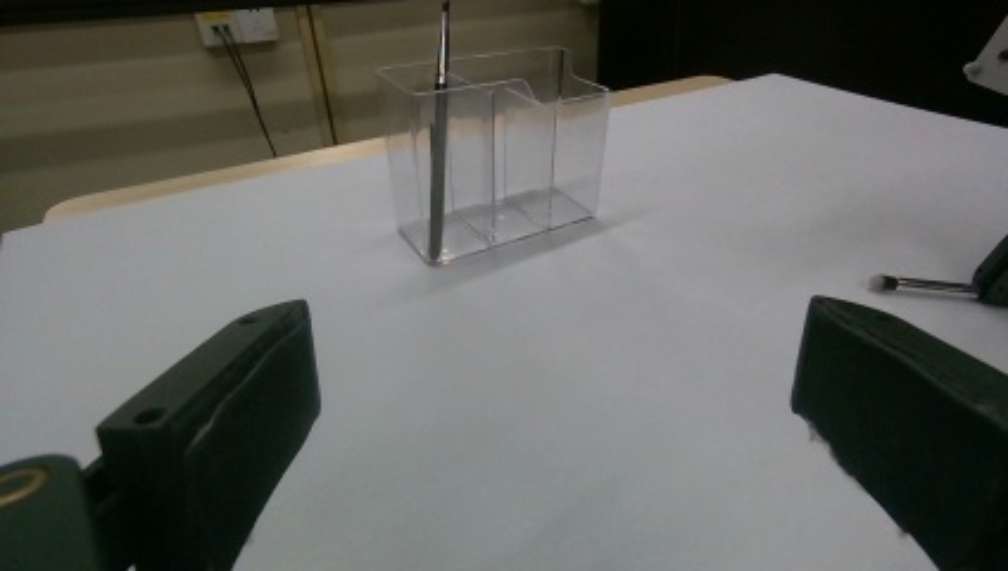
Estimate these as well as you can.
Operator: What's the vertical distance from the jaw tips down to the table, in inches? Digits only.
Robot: 3.9
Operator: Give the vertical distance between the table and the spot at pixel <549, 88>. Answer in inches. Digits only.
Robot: 3.1
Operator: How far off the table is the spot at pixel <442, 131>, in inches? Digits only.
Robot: 3.2
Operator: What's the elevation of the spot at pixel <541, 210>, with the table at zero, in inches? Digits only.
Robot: 0.8
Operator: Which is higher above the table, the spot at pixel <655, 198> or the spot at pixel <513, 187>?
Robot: spot at pixel <513, 187>
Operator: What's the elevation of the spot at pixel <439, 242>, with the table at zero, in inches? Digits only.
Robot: 0.6
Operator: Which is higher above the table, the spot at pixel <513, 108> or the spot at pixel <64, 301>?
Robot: spot at pixel <513, 108>
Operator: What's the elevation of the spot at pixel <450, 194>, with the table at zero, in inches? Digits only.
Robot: 1.8
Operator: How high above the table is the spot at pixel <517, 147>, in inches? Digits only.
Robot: 2.5
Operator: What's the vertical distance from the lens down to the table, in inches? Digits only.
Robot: 6.8
